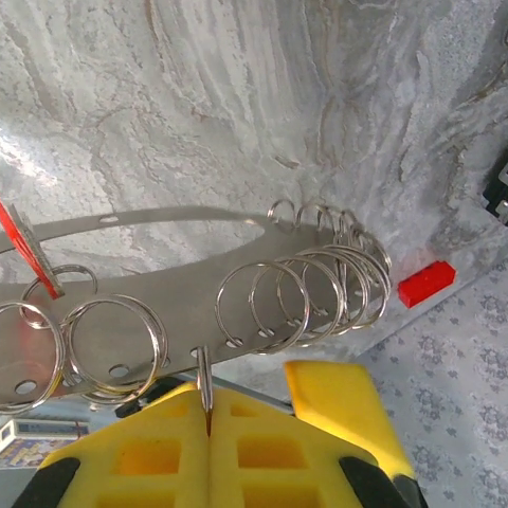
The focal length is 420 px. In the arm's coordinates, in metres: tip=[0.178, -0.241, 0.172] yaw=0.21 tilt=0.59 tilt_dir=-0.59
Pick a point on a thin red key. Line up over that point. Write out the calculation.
Thin red key: at (19, 241)
Spot straight below the gripper: (56, 92)
Offset right in the image ≈ -0.043 m
Offset up in the image ≈ -0.079 m
Image right, in the arm's axes = (cos(yaw), sin(yaw)) = (cos(0.21), sin(0.21)) = (0.978, 0.208)
Image up, in the arm's axes = (-sin(yaw), cos(yaw)) = (-0.208, 0.978)
Move = offset right * image right + offset up * image up = -0.043 * (0.978, 0.208) + (-0.079) * (-0.208, 0.978) = (-0.026, -0.086) m
Goal = tip + move = (0.178, -0.241) + (-0.026, -0.086) = (0.152, -0.327) m
Distance to move = sqrt((-0.026)^2 + (-0.086)^2) = 0.090 m
Already lined up (within 0.02 m)? 0.090 >= 0.02, so no
